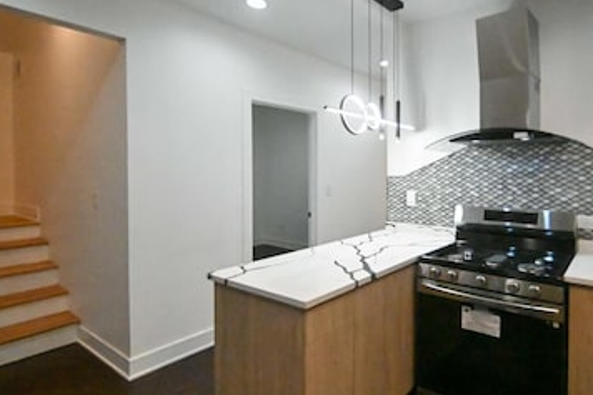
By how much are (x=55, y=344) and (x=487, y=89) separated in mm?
3696

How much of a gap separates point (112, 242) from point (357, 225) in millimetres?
2568

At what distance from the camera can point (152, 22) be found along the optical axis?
2744mm

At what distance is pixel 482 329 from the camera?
1.67 m

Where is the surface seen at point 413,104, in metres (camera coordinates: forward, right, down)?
(2.79, 0.99, -0.75)

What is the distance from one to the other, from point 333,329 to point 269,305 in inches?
11.1

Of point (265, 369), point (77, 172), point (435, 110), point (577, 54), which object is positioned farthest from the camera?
point (77, 172)

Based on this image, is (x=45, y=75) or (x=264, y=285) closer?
(x=264, y=285)

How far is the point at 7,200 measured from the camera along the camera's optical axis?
16.1 ft

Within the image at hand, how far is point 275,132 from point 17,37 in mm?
3024

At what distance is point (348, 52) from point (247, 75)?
43.1 inches

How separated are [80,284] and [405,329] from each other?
8.68ft

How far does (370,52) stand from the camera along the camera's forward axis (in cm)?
339

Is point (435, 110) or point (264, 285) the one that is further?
point (435, 110)

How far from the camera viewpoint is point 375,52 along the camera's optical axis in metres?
3.33

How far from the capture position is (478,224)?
2215mm

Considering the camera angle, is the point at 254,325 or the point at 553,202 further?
the point at 553,202

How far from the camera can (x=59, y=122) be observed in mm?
3654

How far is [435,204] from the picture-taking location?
8.60 feet

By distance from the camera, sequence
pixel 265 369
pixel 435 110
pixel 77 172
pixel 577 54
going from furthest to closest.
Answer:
pixel 77 172 → pixel 435 110 → pixel 577 54 → pixel 265 369

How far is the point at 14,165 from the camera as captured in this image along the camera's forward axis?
4.87 m

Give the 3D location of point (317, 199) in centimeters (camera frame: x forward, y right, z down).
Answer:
(396, 31, 2)

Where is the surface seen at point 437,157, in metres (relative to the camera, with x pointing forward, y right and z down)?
(2.58, 1.10, -0.30)
